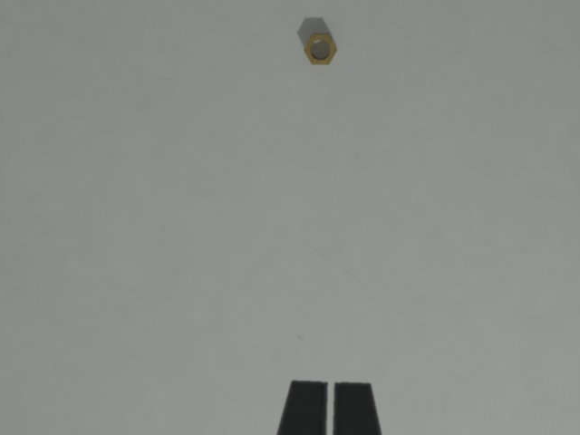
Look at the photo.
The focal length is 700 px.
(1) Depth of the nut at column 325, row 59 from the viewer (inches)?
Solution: Roughly 12.1 inches from the viewpoint.
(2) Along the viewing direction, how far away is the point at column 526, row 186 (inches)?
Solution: Depth: 13.0 inches.
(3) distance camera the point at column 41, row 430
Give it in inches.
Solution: About 15.6 inches from the camera.
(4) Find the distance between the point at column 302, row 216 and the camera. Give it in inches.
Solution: 13.5 inches or so.
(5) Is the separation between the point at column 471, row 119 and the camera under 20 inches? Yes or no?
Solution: Yes
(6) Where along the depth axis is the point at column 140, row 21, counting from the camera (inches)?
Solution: Close to 12.3 inches.
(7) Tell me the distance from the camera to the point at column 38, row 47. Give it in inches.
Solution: The point at column 38, row 47 sits about 12.6 inches away.
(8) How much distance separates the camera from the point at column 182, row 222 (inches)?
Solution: Estimated at 13.7 inches.
